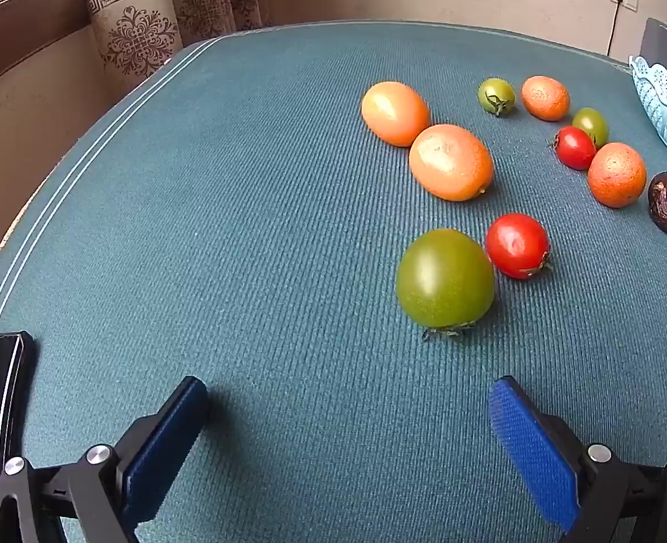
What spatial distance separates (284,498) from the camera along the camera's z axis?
0.09 meters

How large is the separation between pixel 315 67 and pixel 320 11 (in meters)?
1.20

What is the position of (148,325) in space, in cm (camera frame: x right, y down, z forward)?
(-8.1, 2.3, 13.6)

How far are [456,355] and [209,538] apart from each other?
11.0 centimetres

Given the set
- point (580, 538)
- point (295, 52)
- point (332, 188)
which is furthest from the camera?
point (295, 52)

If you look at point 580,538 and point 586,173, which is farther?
point 586,173

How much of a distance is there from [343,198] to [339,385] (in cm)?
9.4

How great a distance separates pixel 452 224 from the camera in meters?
0.16

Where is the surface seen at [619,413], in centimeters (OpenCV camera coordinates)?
(11.3, 5.5, 9.4)

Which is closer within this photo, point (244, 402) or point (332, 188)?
point (244, 402)

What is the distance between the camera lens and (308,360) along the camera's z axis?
123mm

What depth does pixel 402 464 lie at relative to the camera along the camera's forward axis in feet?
0.32

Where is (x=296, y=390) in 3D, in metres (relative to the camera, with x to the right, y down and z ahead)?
(-0.013, 0.042, 0.117)

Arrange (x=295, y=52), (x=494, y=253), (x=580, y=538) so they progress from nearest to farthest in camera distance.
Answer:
(x=580, y=538), (x=494, y=253), (x=295, y=52)

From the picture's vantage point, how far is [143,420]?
81 millimetres

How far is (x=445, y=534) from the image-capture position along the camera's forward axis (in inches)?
3.23

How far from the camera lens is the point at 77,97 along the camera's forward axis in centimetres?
41.9

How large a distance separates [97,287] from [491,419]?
0.623 feet

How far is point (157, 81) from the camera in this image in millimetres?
325

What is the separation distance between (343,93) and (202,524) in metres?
0.28

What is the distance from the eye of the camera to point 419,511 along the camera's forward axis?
0.09 meters

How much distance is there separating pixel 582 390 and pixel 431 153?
0.402 ft

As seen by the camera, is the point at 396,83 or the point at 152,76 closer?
the point at 396,83
